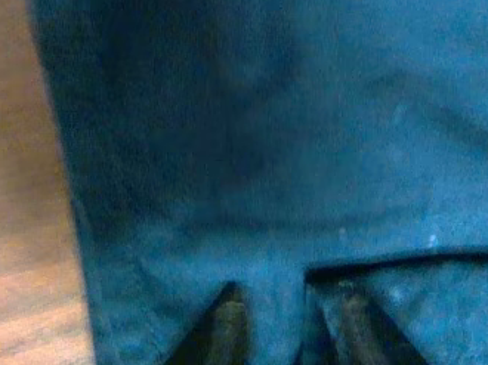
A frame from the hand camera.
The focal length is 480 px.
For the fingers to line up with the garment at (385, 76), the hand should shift 30 mm right.
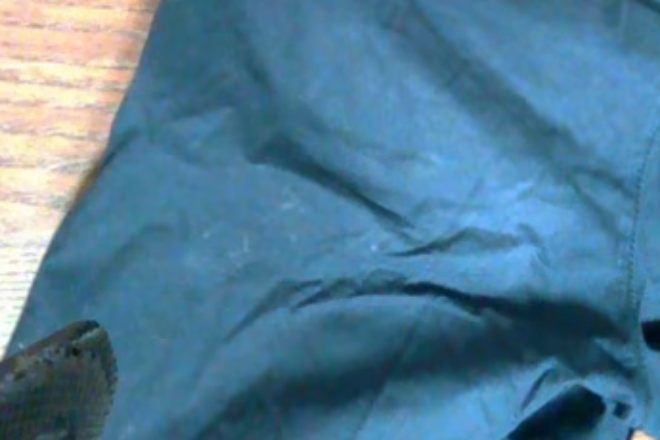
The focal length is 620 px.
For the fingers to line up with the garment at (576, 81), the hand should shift 80 mm right.
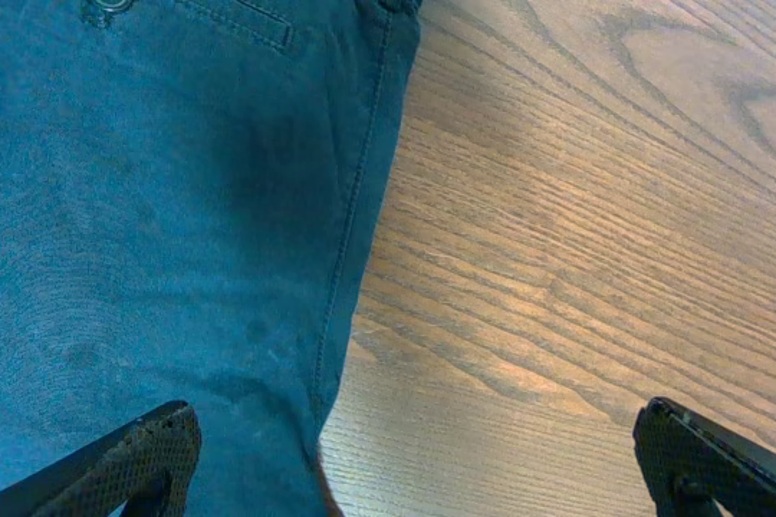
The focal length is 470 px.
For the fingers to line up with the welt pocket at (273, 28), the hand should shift 65 mm left.
